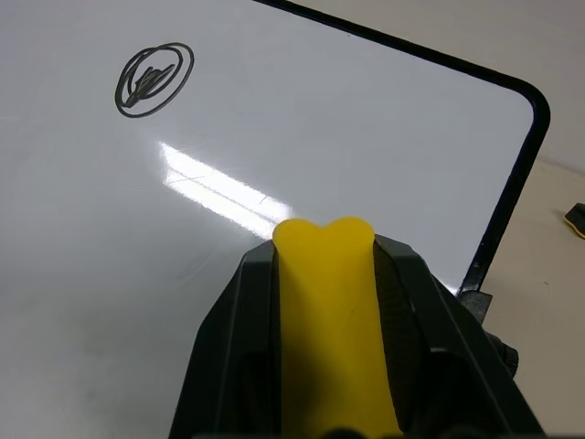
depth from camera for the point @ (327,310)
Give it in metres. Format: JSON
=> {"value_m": 0.087}
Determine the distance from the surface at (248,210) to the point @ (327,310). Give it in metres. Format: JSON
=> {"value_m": 0.052}
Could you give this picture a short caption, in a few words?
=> Gripper over a scribbled-on whiteboard
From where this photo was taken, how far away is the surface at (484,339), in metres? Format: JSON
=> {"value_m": 0.064}
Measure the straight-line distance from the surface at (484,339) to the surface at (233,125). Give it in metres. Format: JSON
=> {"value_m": 0.106}
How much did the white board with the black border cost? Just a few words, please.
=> Can't tell from the photo.
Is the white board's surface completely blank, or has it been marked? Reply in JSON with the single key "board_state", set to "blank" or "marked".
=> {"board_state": "marked"}
